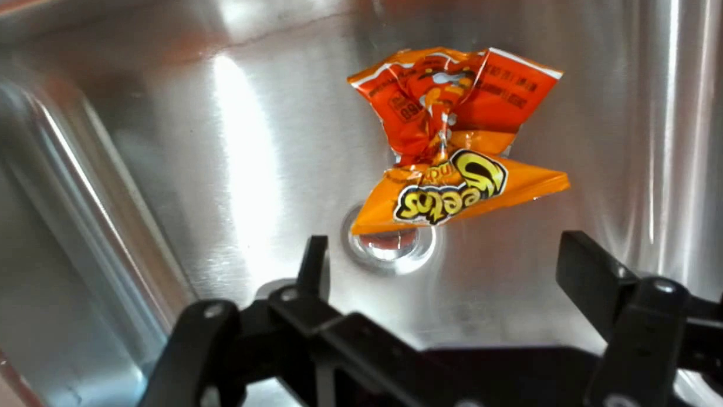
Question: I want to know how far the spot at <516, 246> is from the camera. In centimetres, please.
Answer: About 27.5 centimetres

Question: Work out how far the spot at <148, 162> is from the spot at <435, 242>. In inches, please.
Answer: About 7.6 inches

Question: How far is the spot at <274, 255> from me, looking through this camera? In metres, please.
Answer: About 0.302 metres

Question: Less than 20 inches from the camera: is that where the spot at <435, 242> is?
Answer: Yes

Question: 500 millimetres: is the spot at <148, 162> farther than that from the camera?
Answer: No

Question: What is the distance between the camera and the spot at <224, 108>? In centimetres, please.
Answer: About 25.7 centimetres

